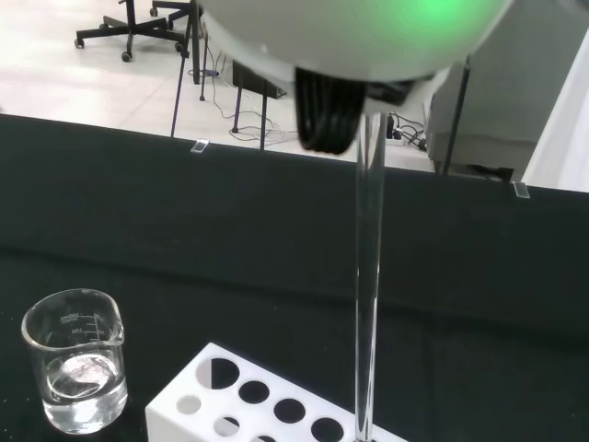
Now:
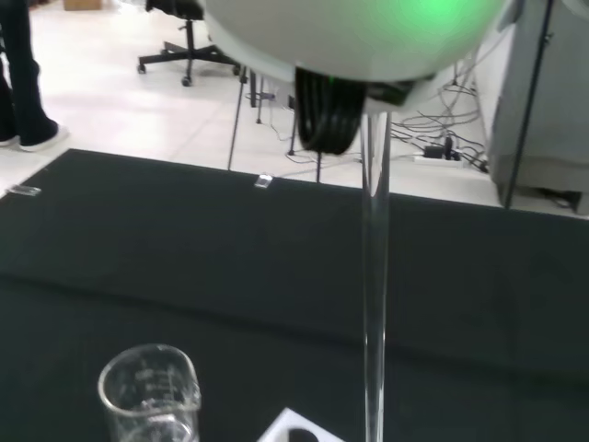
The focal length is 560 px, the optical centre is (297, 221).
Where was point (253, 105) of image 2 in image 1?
[196, 82]
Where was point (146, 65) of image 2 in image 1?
[85, 40]
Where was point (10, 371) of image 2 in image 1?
out of view
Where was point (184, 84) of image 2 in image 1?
[124, 59]
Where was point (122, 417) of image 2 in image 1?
[46, 354]
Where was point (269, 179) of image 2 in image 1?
[205, 143]
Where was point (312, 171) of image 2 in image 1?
[255, 145]
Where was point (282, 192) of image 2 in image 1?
[220, 158]
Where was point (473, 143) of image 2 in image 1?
[413, 122]
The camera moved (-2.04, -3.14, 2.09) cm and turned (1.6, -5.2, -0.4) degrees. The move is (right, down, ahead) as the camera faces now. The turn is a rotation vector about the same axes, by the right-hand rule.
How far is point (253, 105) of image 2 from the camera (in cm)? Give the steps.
Match in image 1: (196, 82)
Lens distortion: small
Without the rotation = (196, 82) rotated by (-1.6, 5.2, 0.4) degrees = (249, 100)
Parallax in y = 100 - 105 = -5 px, too small to triangulate
Depth: about 316.6 cm
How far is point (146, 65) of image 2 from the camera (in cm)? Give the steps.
Match in image 1: (85, 40)
Lens distortion: small
Without the rotation = (85, 40) rotated by (-1.6, 5.2, 0.4) degrees = (144, 61)
Parallax in y = 61 - 65 = -4 px, too small to triangulate
Depth: about 365.1 cm
